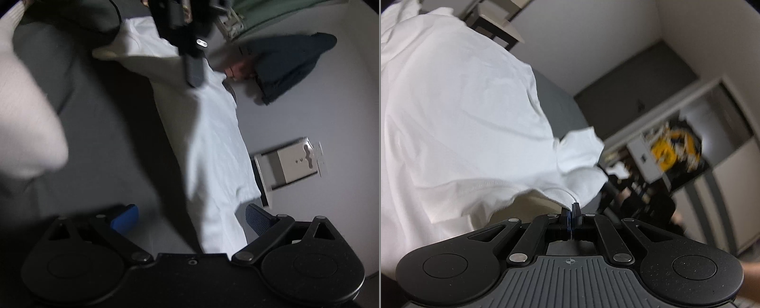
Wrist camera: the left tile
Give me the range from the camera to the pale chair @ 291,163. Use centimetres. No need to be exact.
150 cm
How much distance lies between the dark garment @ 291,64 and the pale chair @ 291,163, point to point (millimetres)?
921 mm
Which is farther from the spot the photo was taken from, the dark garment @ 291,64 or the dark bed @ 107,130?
The dark garment
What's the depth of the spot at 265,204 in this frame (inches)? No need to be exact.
50 in
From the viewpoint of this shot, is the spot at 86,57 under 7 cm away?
No
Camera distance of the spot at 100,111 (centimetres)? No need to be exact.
14 cm
